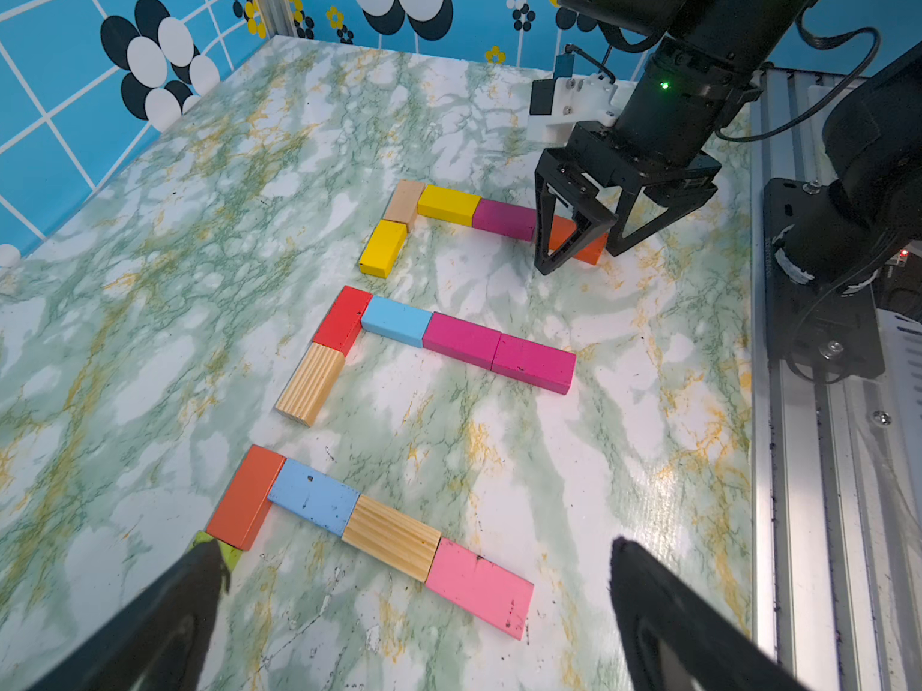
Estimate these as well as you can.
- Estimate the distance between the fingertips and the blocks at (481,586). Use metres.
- approx 0.180 m
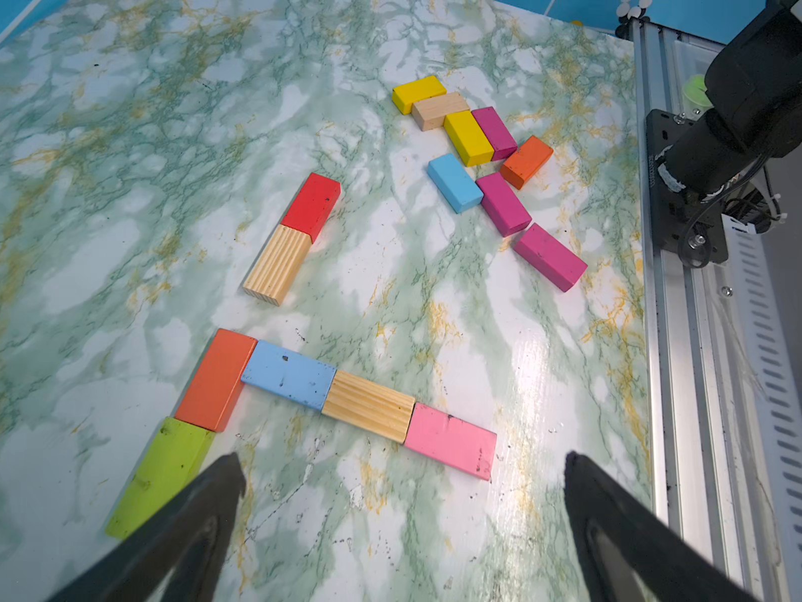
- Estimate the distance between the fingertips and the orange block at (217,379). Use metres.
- approx 0.181 m
